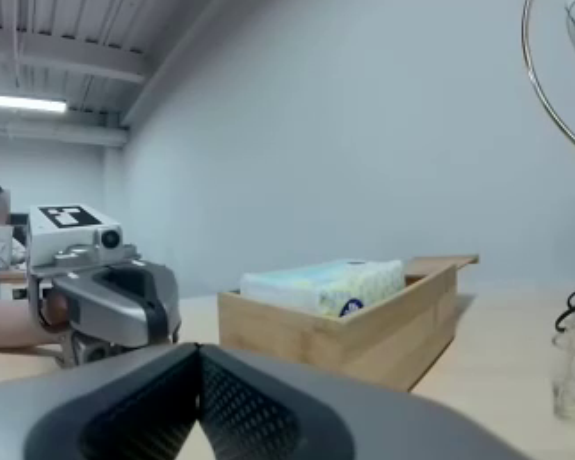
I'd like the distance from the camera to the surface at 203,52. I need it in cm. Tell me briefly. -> The surface at 203,52 appears at a camera distance of 190.1 centimetres.
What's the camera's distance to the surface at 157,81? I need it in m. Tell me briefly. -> The distance between the lens and the surface at 157,81 is 2.395 metres.
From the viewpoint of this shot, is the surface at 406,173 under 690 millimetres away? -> no
